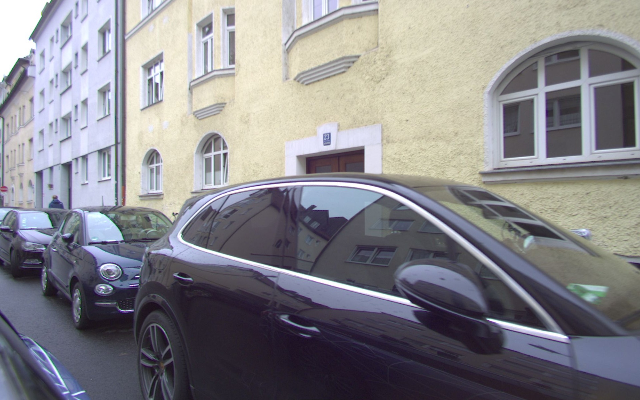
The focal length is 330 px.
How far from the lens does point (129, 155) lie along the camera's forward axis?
43.9 feet

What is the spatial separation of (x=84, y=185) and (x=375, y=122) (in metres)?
16.8

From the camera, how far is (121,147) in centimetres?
1385

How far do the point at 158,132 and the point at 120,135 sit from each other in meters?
3.40

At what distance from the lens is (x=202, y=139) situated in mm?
9852

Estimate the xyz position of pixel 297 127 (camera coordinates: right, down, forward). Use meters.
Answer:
(-0.38, -1.51, 7.26)

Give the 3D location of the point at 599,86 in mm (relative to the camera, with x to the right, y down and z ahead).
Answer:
(3582, -1377, 4193)

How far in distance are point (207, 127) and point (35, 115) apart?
23.9 m

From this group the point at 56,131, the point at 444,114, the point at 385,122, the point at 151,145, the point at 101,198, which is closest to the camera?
the point at 444,114

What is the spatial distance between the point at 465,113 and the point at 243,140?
540 centimetres

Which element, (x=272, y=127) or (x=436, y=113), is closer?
(x=436, y=113)

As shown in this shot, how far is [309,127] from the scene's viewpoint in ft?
23.0

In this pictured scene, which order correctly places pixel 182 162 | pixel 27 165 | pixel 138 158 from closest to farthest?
pixel 182 162 → pixel 138 158 → pixel 27 165

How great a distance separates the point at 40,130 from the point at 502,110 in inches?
1149

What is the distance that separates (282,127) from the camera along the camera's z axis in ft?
24.8

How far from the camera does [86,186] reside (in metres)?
16.6

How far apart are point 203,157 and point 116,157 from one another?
6.07 meters

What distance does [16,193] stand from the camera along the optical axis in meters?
30.5

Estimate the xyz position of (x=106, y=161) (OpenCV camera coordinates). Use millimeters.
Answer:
(-9588, -1696, 15318)

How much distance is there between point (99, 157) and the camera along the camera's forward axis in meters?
15.6

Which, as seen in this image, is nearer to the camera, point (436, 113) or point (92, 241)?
point (92, 241)

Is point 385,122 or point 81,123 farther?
point 81,123

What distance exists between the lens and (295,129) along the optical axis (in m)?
7.26
